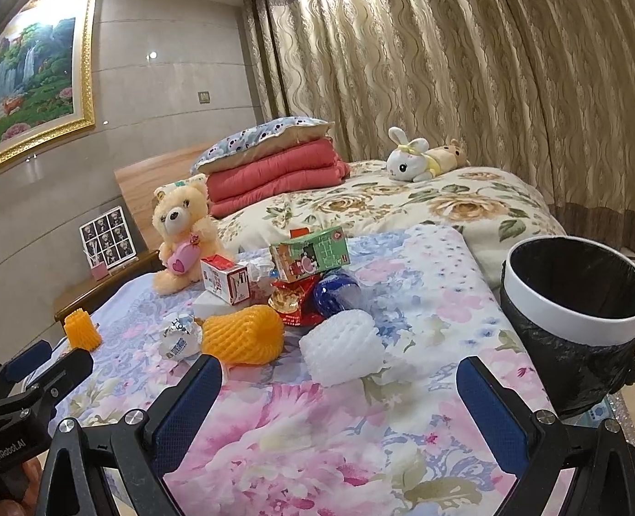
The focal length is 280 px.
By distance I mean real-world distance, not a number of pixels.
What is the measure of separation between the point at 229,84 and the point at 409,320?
2.133 metres

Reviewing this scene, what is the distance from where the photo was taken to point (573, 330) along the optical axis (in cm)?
16.3

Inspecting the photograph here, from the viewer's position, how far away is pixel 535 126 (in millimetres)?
1039

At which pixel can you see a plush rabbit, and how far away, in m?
(407, 156), 0.873 m

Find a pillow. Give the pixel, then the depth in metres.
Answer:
(262, 139), 1.019 metres

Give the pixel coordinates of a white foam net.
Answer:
[343,346]

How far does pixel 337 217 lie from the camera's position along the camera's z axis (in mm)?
712

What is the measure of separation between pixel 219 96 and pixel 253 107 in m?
0.346

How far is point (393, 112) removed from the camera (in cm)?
150.4

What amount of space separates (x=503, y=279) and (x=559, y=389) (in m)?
0.151

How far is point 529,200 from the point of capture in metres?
0.572

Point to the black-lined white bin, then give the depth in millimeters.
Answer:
(577,300), 273 millimeters

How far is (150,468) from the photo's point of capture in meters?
0.043

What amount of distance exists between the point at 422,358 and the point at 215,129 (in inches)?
75.70

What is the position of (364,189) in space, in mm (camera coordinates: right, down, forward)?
(140, -211, 839)

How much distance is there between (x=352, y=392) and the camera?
20.7 cm

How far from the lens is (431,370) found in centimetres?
20.9

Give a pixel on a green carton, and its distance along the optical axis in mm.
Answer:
(309,254), 331 mm

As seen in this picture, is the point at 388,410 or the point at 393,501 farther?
the point at 388,410

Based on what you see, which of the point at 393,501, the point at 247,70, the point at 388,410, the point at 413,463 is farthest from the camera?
the point at 247,70

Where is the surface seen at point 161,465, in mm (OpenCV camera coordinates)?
(-45, 56, 54)
